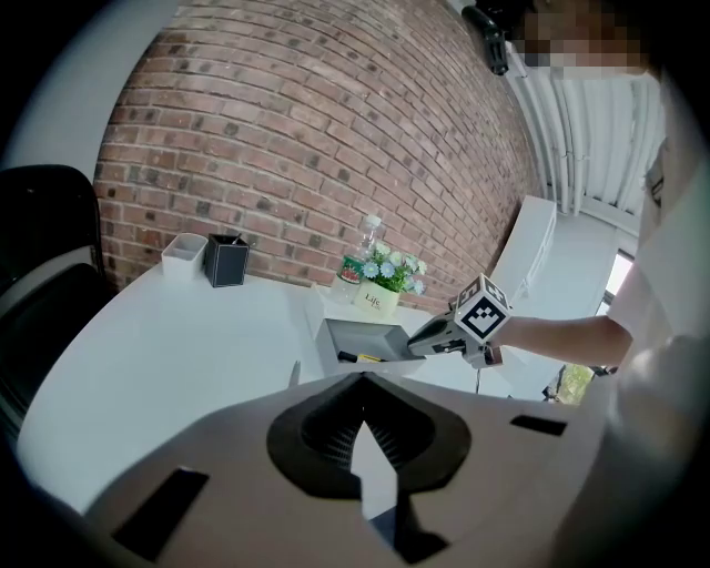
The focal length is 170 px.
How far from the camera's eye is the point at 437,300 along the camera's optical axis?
103.5cm

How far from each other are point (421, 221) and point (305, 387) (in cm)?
76.6

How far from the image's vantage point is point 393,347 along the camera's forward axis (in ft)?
1.452

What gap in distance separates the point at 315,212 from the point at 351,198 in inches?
5.15

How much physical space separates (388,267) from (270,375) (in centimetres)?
32.2

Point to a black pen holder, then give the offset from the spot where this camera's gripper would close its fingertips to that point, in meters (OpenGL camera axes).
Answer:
(225, 261), offset (-0.337, 0.116, -0.238)

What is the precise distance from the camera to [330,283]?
2.119 feet

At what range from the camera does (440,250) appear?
2.724 feet

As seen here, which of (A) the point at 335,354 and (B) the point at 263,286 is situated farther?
(B) the point at 263,286

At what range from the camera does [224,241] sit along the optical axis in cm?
38.0

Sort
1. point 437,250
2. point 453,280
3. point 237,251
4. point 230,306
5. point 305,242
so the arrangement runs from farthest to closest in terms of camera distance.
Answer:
point 453,280
point 437,250
point 305,242
point 237,251
point 230,306

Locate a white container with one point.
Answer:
(184, 254)

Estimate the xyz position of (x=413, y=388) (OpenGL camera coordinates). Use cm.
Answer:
(2.8, -5.3, -7.7)

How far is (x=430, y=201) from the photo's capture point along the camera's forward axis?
66.4cm

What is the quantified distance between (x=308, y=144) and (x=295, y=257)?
14.24 inches

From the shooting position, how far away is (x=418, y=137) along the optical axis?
499 mm

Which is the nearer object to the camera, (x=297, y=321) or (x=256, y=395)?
(x=256, y=395)

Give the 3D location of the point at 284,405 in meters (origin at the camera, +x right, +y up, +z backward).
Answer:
(-0.033, -0.053, -0.062)

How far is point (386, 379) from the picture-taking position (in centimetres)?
9.7
